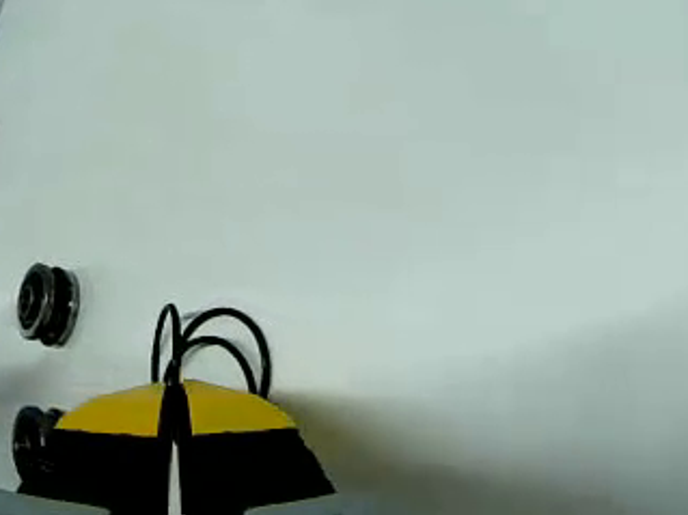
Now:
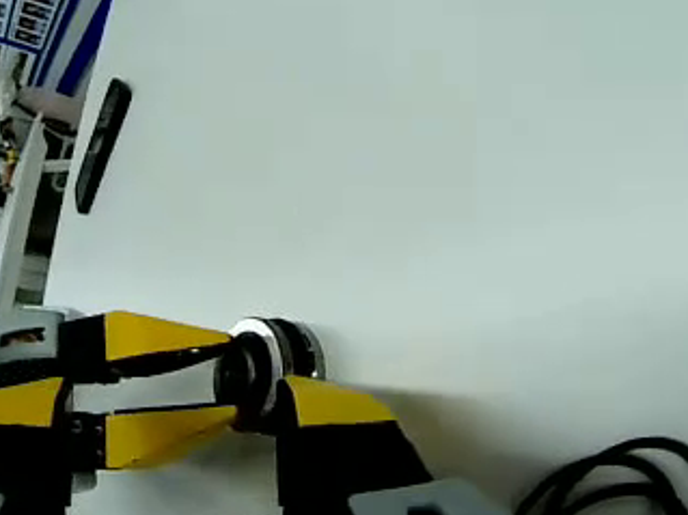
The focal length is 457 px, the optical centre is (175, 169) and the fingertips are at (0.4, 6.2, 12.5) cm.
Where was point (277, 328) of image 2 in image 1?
[49, 270]
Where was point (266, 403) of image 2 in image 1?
[36, 321]
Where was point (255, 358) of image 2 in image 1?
[34, 290]
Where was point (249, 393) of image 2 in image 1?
[29, 314]
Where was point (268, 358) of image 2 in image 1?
[41, 289]
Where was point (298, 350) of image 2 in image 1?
[61, 285]
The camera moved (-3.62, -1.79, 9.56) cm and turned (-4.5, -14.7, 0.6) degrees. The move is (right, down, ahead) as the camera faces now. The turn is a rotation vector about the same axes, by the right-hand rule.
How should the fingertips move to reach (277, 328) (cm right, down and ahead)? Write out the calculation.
Same point in image 1: (49, 270)
Lens distortion: too large to triangulate
Estimated depth ≈ 14.3 cm
Right of the camera ≈ 3.4 cm
Down from the camera ≈ 5.3 cm
From the fingertips = (right, down, depth) − fingertips = (3.4, 5.3, 14.3) − (0.4, 6.2, 12.5) = (3.0, -0.9, 1.8) cm
Is that point where the fingertips would close? no
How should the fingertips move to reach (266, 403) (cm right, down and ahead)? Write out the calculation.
Same point in image 1: (36, 321)
Lens distortion: too large to triangulate
Estimated depth ≈ 13.1 cm
Right of the camera ≈ 2.9 cm
Down from the camera ≈ 7.5 cm
From the fingertips = (right, down, depth) − fingertips = (2.9, 7.5, 13.1) − (0.4, 6.2, 12.5) = (2.5, 1.3, 0.6) cm
Is that point where the fingertips would close? maybe
